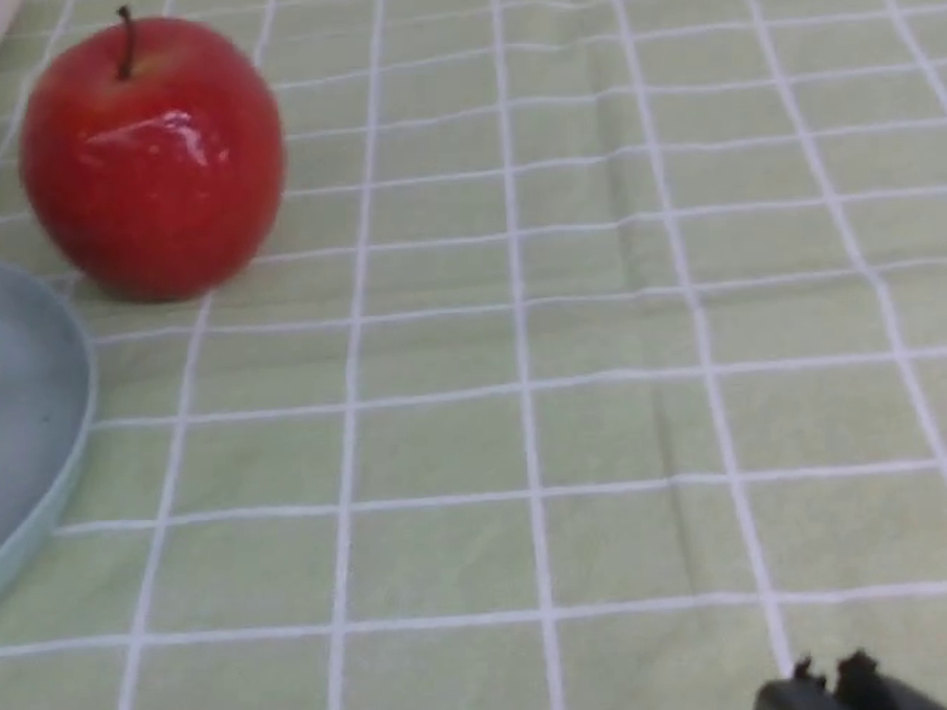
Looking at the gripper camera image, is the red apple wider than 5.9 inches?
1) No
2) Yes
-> 1)
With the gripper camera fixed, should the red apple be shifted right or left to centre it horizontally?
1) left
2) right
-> 2)
